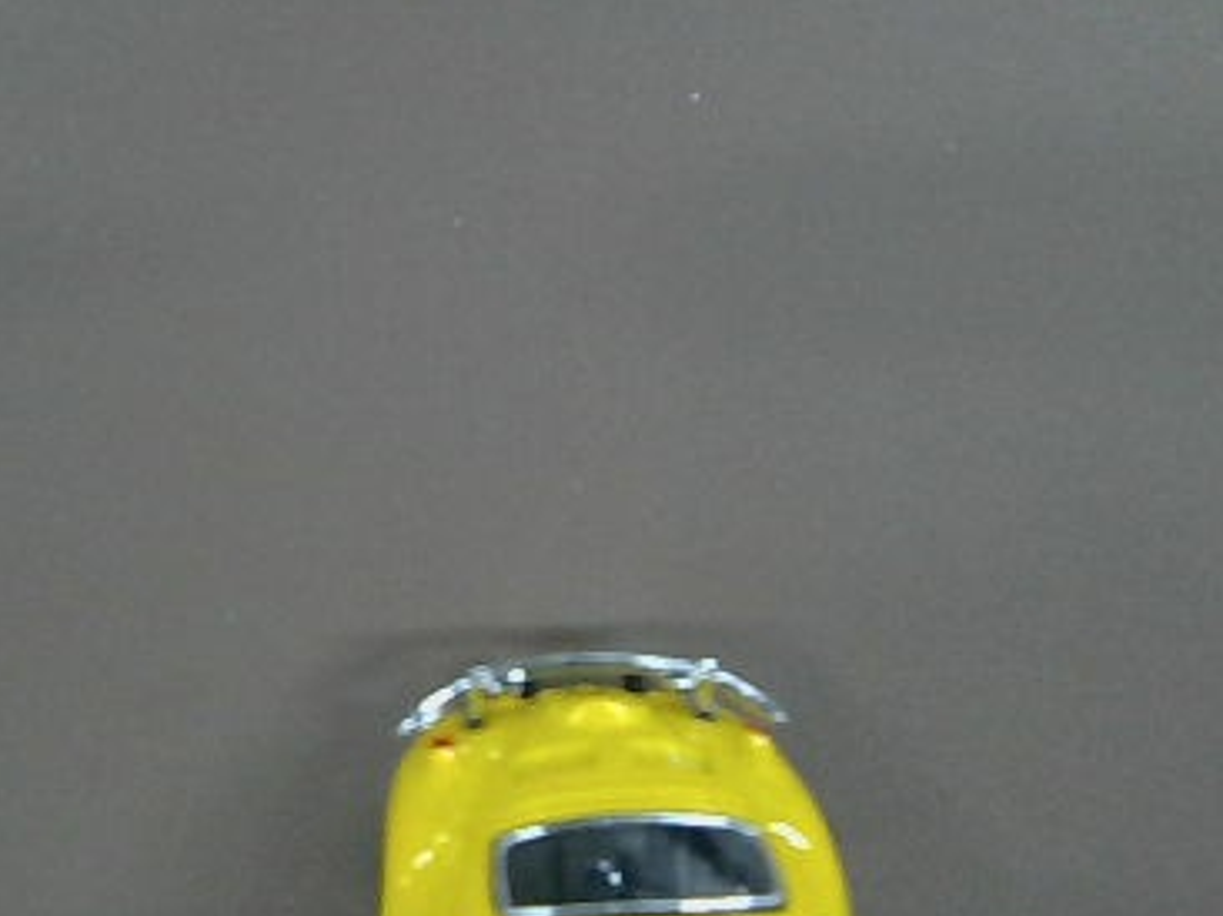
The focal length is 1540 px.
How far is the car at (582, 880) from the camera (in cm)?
14.4
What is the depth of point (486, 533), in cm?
18.6
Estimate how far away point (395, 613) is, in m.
0.182
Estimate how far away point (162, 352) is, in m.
0.195
